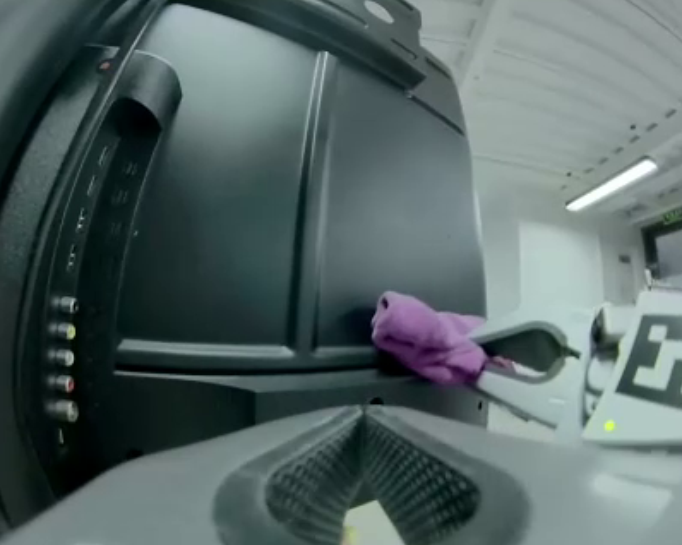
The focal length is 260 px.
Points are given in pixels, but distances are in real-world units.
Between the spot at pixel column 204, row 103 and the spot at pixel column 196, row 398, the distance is 21.5 cm.
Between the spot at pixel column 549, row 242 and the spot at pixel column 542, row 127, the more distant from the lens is the spot at pixel column 549, row 242.
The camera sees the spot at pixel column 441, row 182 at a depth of 30.1 cm.
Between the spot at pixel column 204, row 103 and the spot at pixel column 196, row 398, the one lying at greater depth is the spot at pixel column 204, row 103.
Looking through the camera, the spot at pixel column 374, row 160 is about 24.9 cm away.
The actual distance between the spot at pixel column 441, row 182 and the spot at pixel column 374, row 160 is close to 10.5 cm.
